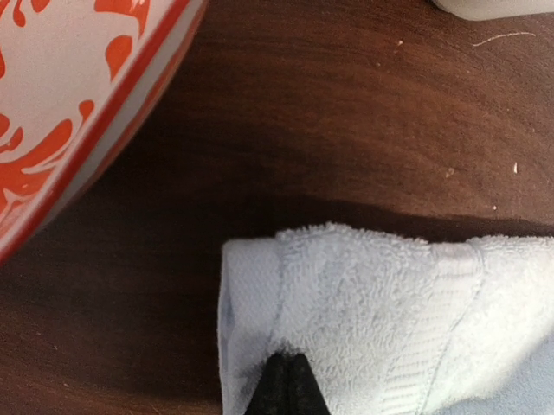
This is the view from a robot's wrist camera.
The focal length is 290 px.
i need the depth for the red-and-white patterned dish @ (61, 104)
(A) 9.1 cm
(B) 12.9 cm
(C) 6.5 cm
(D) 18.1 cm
C
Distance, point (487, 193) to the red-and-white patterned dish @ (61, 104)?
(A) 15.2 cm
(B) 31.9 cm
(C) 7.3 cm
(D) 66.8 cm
A
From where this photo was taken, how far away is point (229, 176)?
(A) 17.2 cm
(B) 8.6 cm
B
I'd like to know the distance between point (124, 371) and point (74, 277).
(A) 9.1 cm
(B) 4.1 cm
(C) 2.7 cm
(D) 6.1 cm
B
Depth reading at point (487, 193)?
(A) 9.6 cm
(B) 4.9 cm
A
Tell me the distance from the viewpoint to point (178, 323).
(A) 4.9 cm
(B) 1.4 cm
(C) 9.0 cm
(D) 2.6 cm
C
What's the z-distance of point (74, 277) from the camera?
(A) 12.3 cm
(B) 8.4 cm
B
